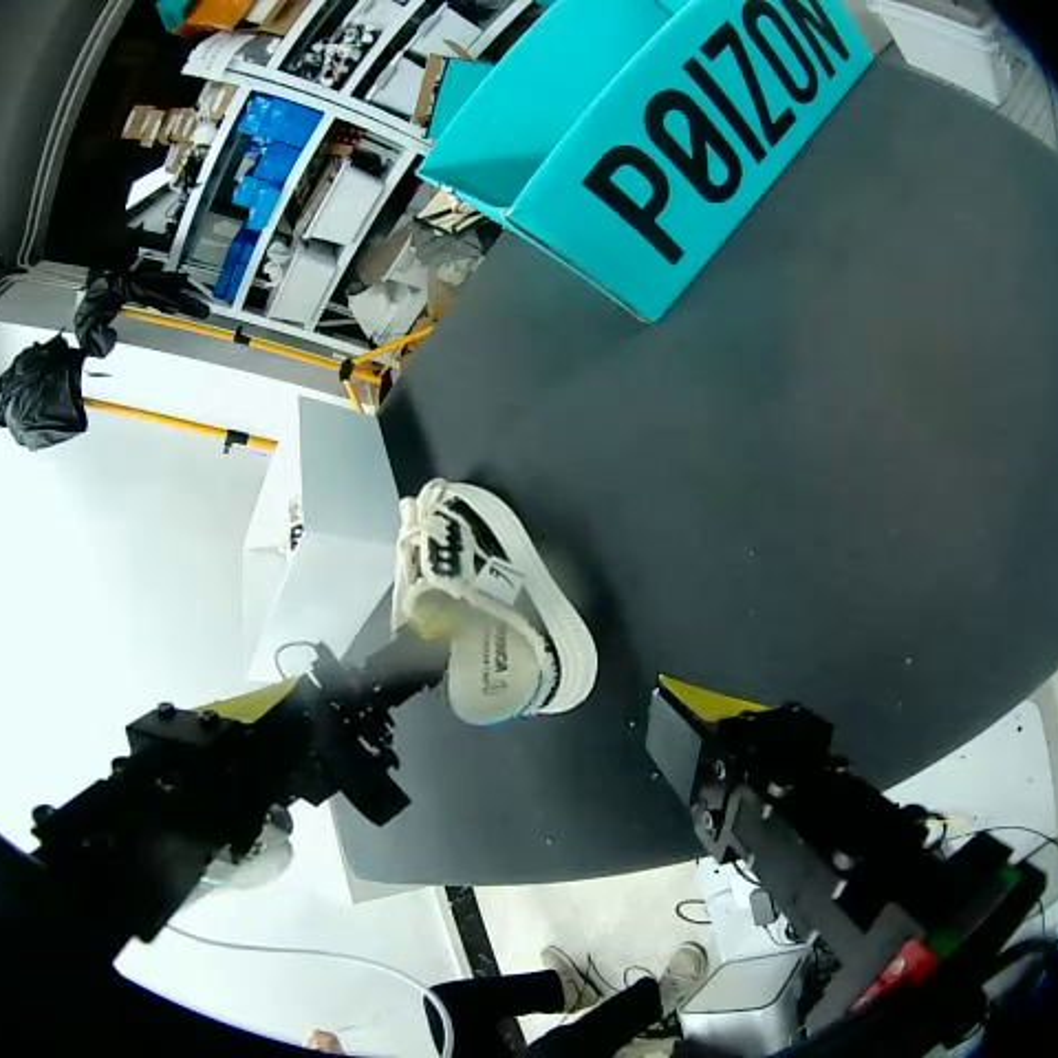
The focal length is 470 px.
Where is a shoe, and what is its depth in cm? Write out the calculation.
Pixel: (490, 607)
Endpoints: (430, 640), (545, 566)
Size in the image = √((545 − 430)² + (640 − 566)²) = 137 px
Physical size ≈ 10.1 cm
Depth = focal length × physical size / size in the image = 470 × 10.1 / 137 = 34.6 cm
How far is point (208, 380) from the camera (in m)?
1.80
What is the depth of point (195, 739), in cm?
6.6
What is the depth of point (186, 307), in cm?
158.3
